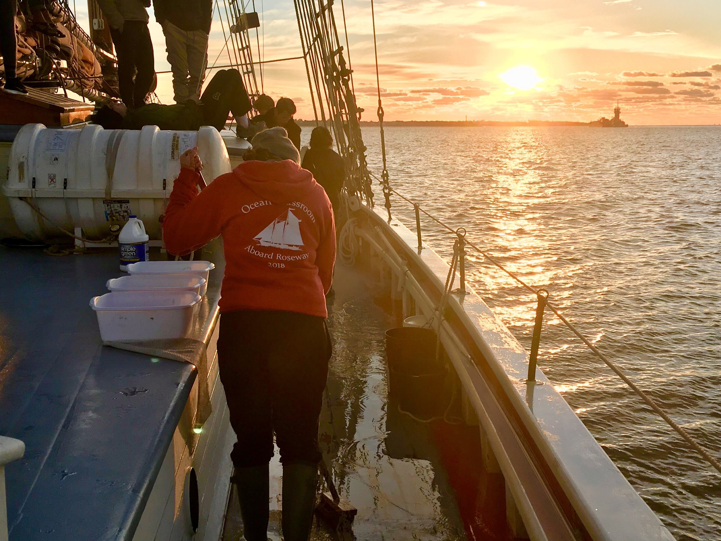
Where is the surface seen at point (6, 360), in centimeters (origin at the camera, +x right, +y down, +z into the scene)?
(-157, 40, 313)

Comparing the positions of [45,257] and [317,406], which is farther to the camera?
[45,257]

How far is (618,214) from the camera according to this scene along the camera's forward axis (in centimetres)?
3011

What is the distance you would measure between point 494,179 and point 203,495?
53.4 metres

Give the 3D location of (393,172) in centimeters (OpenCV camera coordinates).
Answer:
(302, -886, 6324)

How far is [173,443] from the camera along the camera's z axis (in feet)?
8.27

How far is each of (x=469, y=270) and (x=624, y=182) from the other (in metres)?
43.5

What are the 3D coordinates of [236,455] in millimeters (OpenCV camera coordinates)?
(-520, 770, 2947)

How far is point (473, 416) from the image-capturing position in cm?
483

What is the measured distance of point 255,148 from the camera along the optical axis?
2.95 meters

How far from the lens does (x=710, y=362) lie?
10.1m

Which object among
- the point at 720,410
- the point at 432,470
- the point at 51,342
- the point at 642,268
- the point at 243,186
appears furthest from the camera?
the point at 642,268

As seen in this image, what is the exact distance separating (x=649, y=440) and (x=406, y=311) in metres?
3.04

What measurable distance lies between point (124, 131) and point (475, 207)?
29540mm

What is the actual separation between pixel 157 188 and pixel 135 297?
2049 millimetres

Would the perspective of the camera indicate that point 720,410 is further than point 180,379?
Yes

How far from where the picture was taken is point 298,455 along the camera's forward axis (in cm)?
292

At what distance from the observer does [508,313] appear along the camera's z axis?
12.3 m

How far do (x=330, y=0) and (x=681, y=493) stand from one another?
23.8ft

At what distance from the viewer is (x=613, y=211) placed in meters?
31.5

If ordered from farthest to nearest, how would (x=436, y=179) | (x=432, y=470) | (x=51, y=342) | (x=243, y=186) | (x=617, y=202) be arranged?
(x=436, y=179) > (x=617, y=202) > (x=432, y=470) > (x=51, y=342) > (x=243, y=186)

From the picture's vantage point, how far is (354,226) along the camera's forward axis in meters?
10.1
